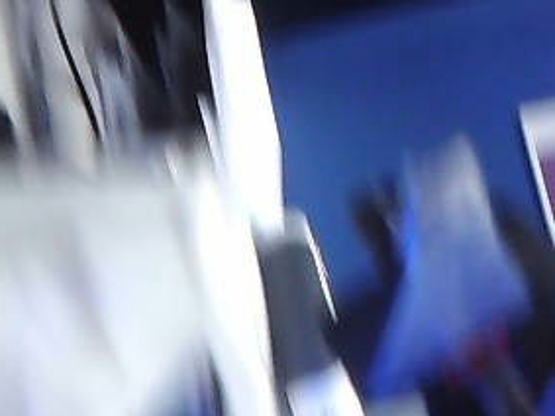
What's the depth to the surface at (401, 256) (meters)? About 0.174 meters.
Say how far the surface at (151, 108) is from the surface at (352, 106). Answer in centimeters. About 24.7 centimeters.
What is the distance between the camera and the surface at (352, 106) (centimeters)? About 79.4 centimeters.
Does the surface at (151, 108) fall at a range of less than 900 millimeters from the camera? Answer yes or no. Yes.
